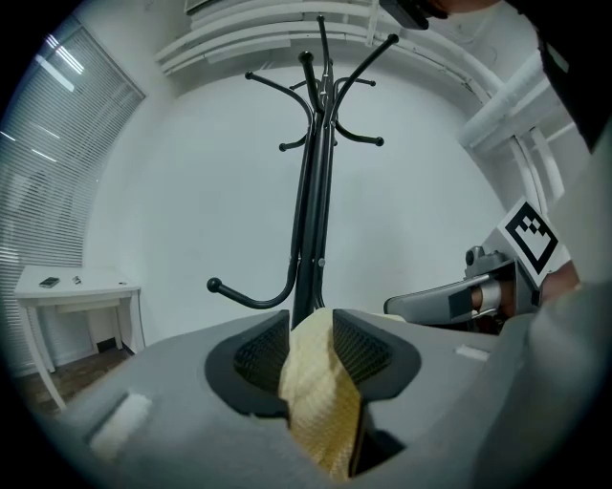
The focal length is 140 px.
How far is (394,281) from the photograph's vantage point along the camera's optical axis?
1.876 ft

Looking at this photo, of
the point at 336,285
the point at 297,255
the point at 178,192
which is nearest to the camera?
the point at 297,255

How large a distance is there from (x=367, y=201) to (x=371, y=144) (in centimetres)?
33.7

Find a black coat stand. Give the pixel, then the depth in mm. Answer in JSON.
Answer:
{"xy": [311, 190], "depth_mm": 215}

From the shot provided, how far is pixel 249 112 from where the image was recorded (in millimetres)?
708

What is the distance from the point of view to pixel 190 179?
26.34 inches

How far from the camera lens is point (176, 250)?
626 mm

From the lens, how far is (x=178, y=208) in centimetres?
65.1

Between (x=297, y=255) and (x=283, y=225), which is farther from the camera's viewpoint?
(x=283, y=225)

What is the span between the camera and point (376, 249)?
59.0 cm

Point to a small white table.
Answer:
[76,286]

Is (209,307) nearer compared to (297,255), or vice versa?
(297,255)

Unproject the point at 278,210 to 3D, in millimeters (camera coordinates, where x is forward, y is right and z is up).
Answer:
(625, -133, 135)

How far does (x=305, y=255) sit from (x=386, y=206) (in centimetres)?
56.9

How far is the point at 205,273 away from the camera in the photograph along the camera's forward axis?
608 millimetres

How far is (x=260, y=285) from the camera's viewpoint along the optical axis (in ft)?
1.944

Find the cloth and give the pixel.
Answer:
(320,402)

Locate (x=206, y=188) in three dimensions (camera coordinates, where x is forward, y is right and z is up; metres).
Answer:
(0.656, -0.551, 0.282)

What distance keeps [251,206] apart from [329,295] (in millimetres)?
523

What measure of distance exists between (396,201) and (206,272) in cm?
97.1
